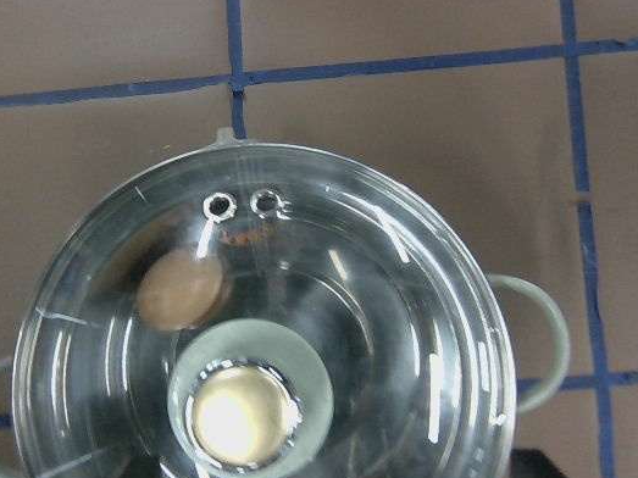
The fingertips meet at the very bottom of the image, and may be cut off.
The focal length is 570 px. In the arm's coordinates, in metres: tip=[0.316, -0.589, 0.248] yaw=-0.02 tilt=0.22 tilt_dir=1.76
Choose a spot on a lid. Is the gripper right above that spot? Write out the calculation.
Lid: at (233, 349)
Going straight down, the gripper lands at: (327, 417)
Error right in the image ~ -0.037 m
Error up in the image ~ 0.030 m
Image right, in the arm's axes = (cos(yaw), sin(yaw)) = (cos(-0.02), sin(-0.02)) = (1.000, -0.020)
Image up, in the arm's axes = (-sin(yaw), cos(yaw)) = (0.020, 1.000)
Move = error right * image right + error up * image up = -0.037 * (1.000, -0.020) + 0.030 * (0.020, 1.000) = (-0.036, 0.031) m
Goal = tip + move = (0.316, -0.589) + (-0.036, 0.031) = (0.280, -0.558) m
Distance to move = sqrt((-0.036)**2 + 0.031**2) = 0.048 m
Lined up (within 0.02 m)? 0.048 >= 0.02, so no
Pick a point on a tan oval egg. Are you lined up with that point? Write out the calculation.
Tan oval egg: at (179, 290)
Going straight down, the gripper lands at: (327, 417)
Error right in the image ~ -0.086 m
Error up in the image ~ 0.060 m
Image right, in the arm's axes = (cos(yaw), sin(yaw)) = (cos(-0.02), sin(-0.02)) = (1.000, -0.020)
Image up, in the arm's axes = (-sin(yaw), cos(yaw)) = (0.020, 1.000)
Move = error right * image right + error up * image up = -0.086 * (1.000, -0.020) + 0.060 * (0.020, 1.000) = (-0.085, 0.062) m
Goal = tip + move = (0.316, -0.589) + (-0.085, 0.062) = (0.231, -0.527) m
Distance to move = sqrt((-0.085)**2 + 0.062**2) = 0.105 m
Lined up (within 0.02 m)? 0.105 >= 0.02, so no
